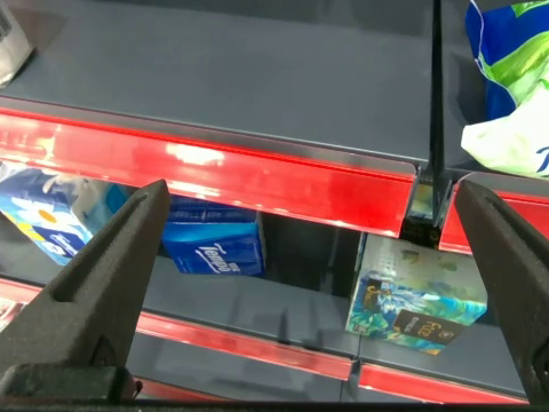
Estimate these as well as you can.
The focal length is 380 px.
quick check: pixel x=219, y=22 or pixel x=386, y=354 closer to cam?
pixel x=219, y=22
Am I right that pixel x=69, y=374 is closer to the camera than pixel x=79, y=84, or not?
Yes.
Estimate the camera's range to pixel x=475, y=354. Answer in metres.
0.548
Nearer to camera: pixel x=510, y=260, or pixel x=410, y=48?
pixel x=510, y=260
